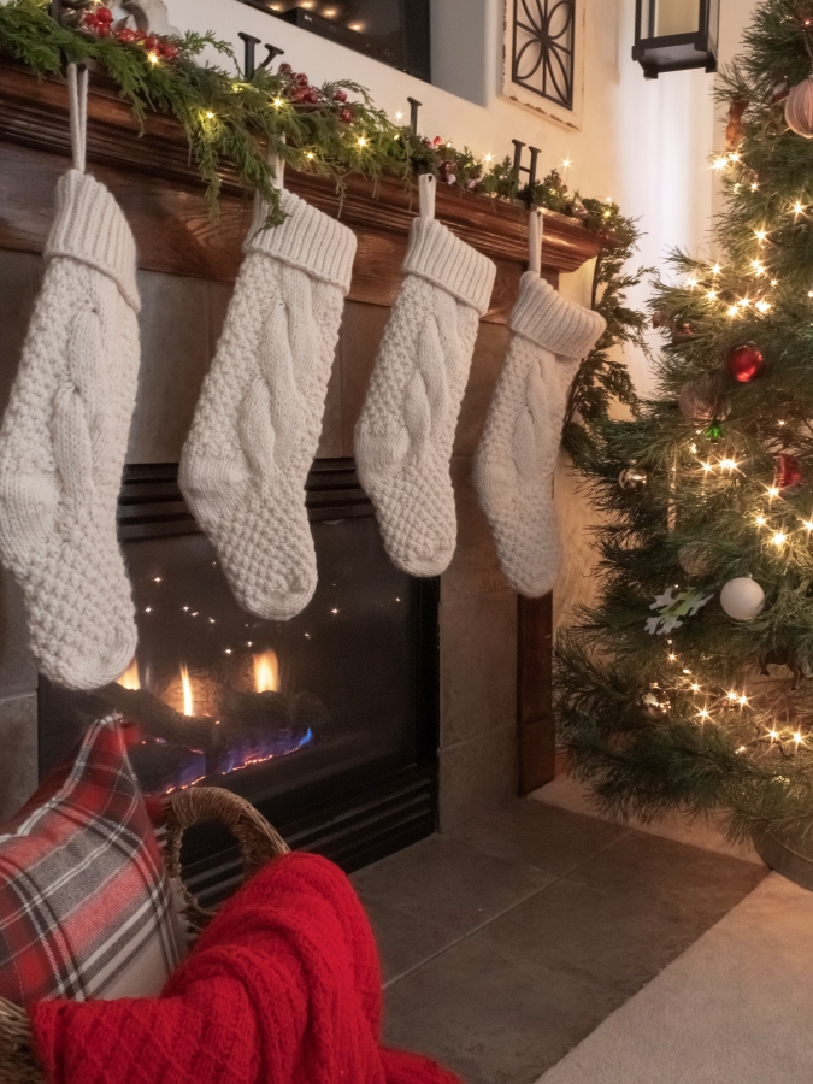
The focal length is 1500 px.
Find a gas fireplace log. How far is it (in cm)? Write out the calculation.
Pixel: (163, 718)
Edge pixels: (101, 690), (218, 744)
Size in pixels = √((218 - 101)² + (744 - 690)²) = 129 px
True size ≈ 15.7 cm
Depth = focal length · true size / size in pixels = 1500 · 15.7 / 129 = 182.6 cm
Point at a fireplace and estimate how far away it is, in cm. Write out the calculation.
Pixel: (274, 683)
Edge pixels: (122, 535), (432, 828)
Size in pixels = √((432 - 122)² + (828 - 535)²) = 427 px
True size ≈ 56.2 cm
Depth = focal length · true size / size in pixels = 1500 · 56.2 / 427 = 197.4 cm
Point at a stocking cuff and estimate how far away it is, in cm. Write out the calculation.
Pixel: (94, 231)
Edge pixels: (60, 177), (140, 307)
Size in pixels = √((140 - 60)² + (307 - 177)²) = 153 px
True size ≈ 15.1 cm
Depth = focal length · true size / size in pixels = 1500 · 15.1 / 153 = 148.0 cm
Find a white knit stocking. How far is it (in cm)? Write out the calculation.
Pixel: (271, 408)
Edge pixels: (246, 607), (278, 170)
Size in pixels = √((278 - 246)² + (607 - 170)²) = 438 px
True size ≈ 48.3 cm
Depth = focal length · true size / size in pixels = 1500 · 48.3 / 438 = 165.4 cm
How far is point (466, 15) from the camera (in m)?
2.135
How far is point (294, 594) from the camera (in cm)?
166.8
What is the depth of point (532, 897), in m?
1.937
